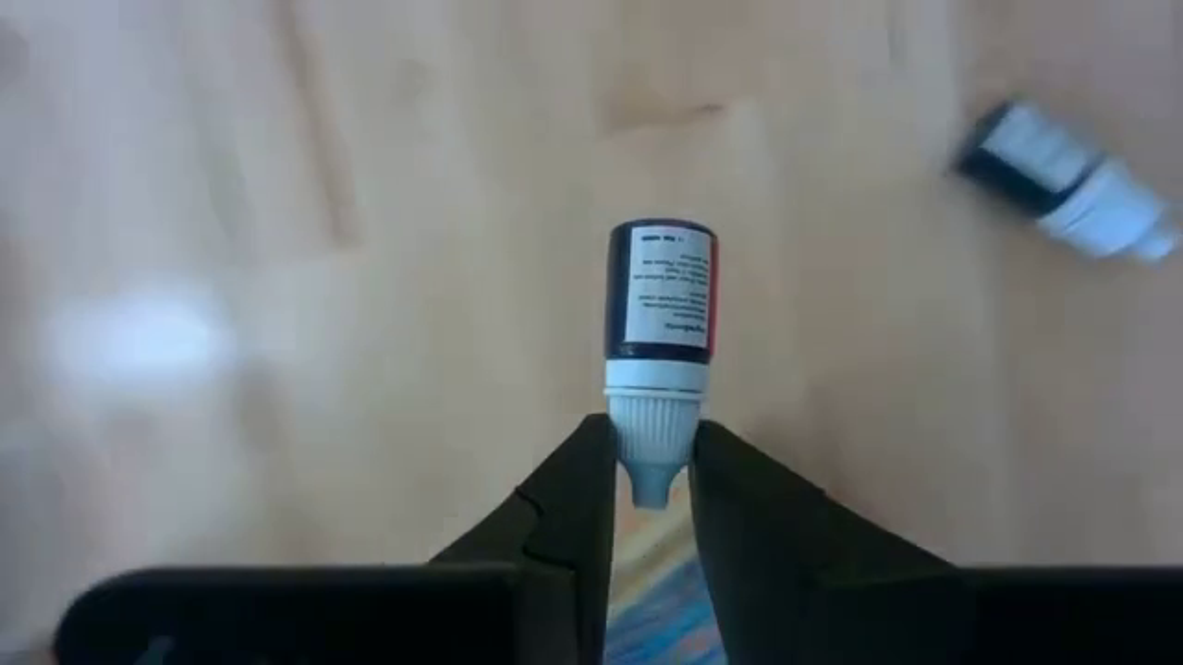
Q1. In the real world, how wide is the small bottle at pixel [662, 250], in cm?
A1. 1.6

Q2. From end to end, how long is the small bottle at pixel [662, 250], in cm?
A2. 4.8

Q3. How far is the small bottle at pixel [662, 250] from me, looking through this camera, in cm?
A3. 9.7

